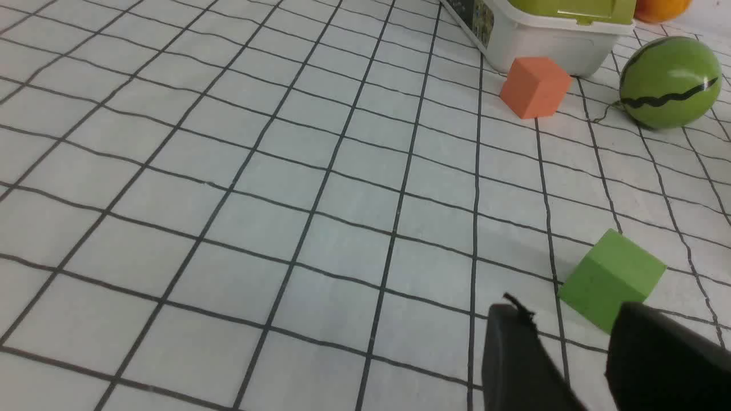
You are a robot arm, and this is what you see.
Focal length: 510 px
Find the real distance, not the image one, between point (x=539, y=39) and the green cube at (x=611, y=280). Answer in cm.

Straight line: 26.3 cm.

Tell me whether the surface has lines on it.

Yes, dark lines form a grid across the white surface.

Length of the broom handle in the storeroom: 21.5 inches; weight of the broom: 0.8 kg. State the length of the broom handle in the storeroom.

21.5 inches

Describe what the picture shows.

A dark gripper reaches in from the bottom edge over a white surface with dark grid lines, where there are a green block, an orange block, a round green object with a dark stripe and a white container.

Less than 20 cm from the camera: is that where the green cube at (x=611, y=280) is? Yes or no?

No

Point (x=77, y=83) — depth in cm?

It's 32.7 cm away.

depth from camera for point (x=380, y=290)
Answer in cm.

Its depth is about 26.1 cm.

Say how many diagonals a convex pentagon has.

A convex pentagon has five diagonals.

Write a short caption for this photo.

Coloured blocks on a grid-patterned surface

